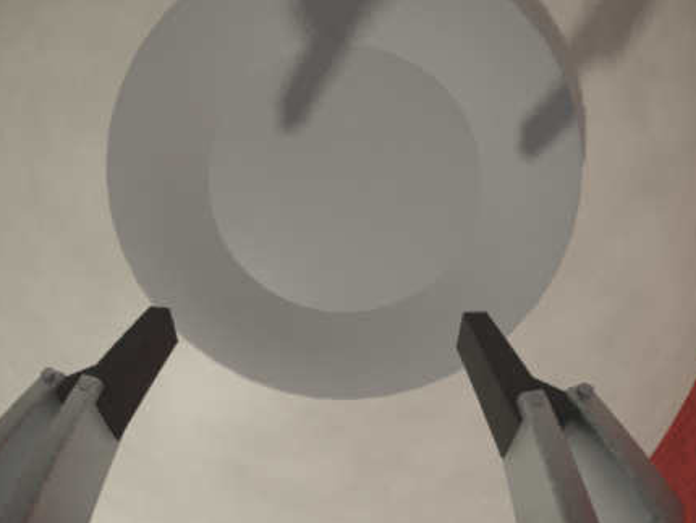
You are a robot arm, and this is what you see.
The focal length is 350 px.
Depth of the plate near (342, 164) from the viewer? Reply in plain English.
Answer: The range from the camera to the plate near (342, 164) is 0.153 m.
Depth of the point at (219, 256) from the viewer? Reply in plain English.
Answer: The range from the camera to the point at (219, 256) is 0.167 m.
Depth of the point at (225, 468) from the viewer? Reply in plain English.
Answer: The range from the camera to the point at (225, 468) is 0.251 m.
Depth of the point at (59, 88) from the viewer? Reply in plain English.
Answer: The range from the camera to the point at (59, 88) is 0.132 m.
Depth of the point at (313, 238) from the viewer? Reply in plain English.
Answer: The range from the camera to the point at (313, 238) is 0.166 m.
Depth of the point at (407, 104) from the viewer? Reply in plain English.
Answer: The range from the camera to the point at (407, 104) is 0.142 m.
